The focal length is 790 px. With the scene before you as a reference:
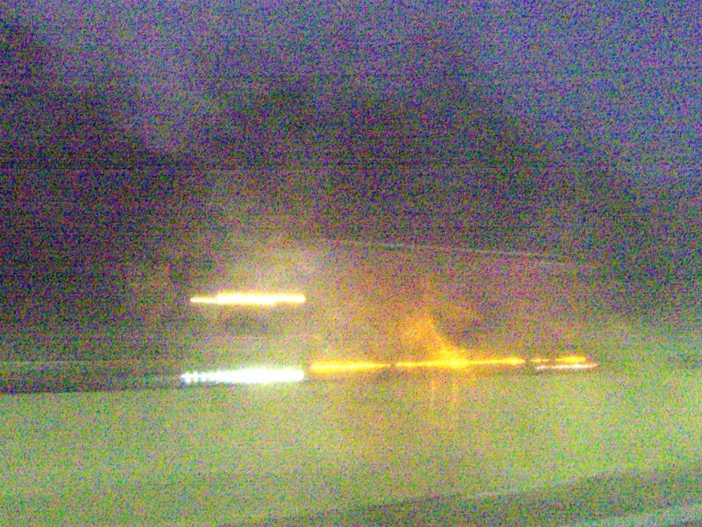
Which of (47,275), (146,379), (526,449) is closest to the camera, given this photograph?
(146,379)

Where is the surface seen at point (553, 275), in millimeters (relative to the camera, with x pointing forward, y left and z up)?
(25976, -6228, -393)

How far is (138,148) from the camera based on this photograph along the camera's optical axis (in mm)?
43854

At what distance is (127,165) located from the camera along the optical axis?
4360cm

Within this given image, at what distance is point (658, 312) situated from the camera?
53997 millimetres

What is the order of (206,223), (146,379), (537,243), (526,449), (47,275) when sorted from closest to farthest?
1. (146,379)
2. (526,449)
3. (537,243)
4. (47,275)
5. (206,223)

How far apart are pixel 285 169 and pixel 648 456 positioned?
4313 centimetres

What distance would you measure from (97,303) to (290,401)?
89.6 ft

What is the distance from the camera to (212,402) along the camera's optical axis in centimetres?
548

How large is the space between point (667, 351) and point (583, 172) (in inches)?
2211

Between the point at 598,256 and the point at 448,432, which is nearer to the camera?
the point at 448,432

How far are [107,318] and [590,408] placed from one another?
26.0 metres

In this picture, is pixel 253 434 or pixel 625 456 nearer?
pixel 253 434

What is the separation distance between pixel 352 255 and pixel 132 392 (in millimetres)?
16608

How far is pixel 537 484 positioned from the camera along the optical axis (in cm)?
691

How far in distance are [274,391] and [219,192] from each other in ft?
138

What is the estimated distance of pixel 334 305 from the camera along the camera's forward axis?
21.1 metres

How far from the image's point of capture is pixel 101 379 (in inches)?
209

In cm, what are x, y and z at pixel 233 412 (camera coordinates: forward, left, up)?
(562, 85, -104)

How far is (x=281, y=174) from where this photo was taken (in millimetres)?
49802

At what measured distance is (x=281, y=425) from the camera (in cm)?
576

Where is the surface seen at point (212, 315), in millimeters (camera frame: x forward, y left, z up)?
(33899, 6042, -2150)

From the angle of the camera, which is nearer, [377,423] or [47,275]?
[377,423]
